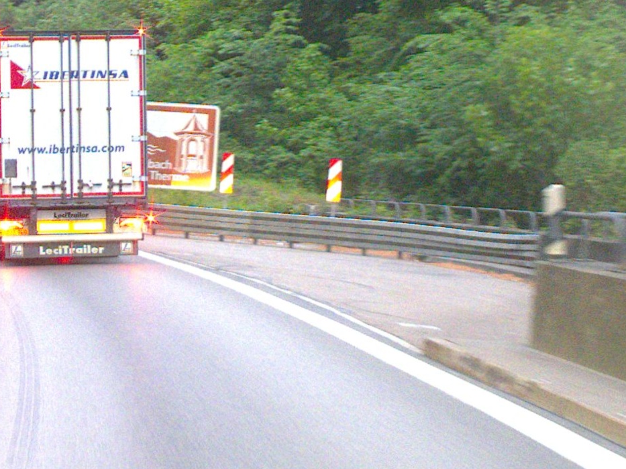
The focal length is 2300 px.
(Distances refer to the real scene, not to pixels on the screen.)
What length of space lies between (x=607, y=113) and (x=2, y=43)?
19.2 metres

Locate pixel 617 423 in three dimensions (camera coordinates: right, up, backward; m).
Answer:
(1.76, -1.09, -13.44)

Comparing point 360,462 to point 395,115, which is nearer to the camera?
point 360,462

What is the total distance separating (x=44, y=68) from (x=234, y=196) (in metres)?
30.7

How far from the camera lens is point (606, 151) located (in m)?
53.8

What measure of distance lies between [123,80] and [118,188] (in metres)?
1.76

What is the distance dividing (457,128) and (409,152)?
159 centimetres

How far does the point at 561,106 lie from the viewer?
5501 cm

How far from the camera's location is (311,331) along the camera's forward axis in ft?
73.4

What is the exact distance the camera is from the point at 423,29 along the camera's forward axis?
232ft

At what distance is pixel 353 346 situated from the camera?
67.4ft

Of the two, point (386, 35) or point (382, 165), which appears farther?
point (386, 35)

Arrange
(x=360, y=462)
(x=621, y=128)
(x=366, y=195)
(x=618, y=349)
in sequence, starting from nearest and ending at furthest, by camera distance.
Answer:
(x=360, y=462), (x=618, y=349), (x=621, y=128), (x=366, y=195)

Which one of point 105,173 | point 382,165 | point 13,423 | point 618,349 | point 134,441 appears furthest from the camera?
point 382,165

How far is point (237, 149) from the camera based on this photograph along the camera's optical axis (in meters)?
65.1

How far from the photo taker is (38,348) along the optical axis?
20.5 meters

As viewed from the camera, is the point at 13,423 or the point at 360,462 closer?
the point at 360,462

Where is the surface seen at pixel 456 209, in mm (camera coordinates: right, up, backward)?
(3792, 656, -61272)

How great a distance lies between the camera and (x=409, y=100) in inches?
2528

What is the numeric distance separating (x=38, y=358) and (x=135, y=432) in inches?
213

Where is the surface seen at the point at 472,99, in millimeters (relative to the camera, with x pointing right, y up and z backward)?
(4067, 3449, -59194)

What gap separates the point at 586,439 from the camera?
13369 mm

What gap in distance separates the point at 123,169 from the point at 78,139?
0.88 meters
